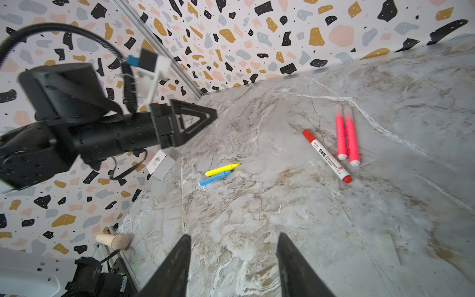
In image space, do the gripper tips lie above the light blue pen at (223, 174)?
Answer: No.
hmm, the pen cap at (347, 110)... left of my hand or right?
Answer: The pen cap at (347, 110)? right.
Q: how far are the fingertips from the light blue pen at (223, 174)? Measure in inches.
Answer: 15.0 in in a straight line.
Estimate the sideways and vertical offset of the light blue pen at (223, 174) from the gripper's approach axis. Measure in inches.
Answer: Move the gripper 1.3 in left and 7.4 in down.
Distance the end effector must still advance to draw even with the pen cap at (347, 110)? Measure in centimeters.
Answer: Close to 31.0 cm.
